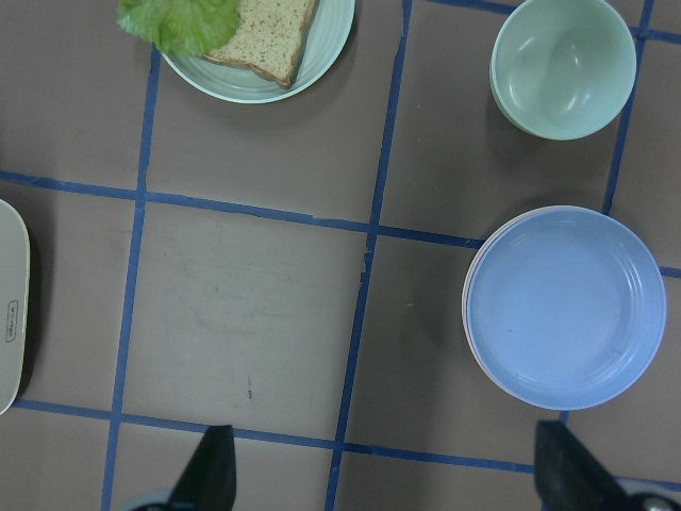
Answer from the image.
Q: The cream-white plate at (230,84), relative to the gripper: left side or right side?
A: left
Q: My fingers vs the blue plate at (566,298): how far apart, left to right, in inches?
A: 8.8 in right
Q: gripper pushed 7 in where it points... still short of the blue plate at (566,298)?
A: yes
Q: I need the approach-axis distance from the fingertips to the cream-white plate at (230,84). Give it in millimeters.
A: 356 mm
